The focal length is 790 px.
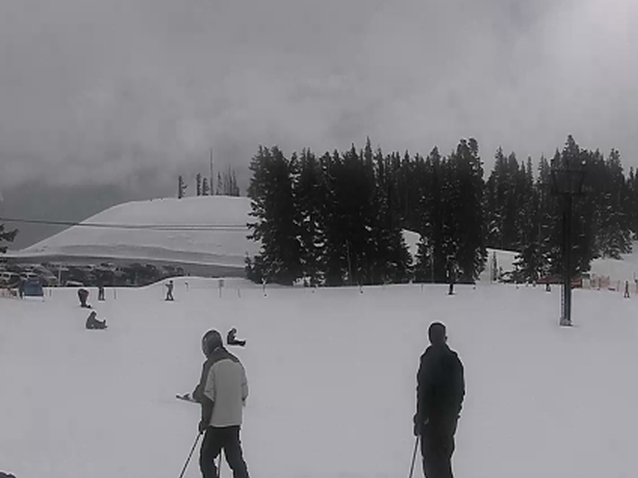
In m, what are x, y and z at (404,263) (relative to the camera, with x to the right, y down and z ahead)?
(7.68, 2.23, 70.61)

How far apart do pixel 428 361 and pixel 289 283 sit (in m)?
57.5

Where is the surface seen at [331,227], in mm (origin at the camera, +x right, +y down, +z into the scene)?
(1088, -933, 65520)

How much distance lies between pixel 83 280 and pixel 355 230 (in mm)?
22016

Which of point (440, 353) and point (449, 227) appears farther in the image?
point (449, 227)

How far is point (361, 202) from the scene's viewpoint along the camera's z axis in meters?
65.9

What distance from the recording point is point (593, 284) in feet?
208

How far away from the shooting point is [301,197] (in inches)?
2596

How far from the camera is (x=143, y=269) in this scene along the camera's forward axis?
238 feet

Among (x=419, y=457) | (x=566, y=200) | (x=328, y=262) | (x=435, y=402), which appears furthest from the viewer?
(x=328, y=262)

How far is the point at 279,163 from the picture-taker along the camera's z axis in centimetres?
6666

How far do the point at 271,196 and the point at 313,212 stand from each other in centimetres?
387

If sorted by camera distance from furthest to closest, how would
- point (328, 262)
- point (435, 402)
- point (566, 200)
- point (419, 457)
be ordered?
point (328, 262)
point (566, 200)
point (419, 457)
point (435, 402)

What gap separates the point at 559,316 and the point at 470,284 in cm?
1826

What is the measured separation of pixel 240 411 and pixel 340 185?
59708 millimetres

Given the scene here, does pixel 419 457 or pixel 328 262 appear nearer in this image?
pixel 419 457

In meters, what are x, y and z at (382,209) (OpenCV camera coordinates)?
(5.82, -2.66, 71.29)

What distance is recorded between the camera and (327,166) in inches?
2724

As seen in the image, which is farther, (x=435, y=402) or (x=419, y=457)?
(x=419, y=457)

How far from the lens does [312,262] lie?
65310 mm

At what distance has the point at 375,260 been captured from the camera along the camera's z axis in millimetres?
66440

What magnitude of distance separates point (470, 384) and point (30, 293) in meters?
26.9

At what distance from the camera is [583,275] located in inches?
2947
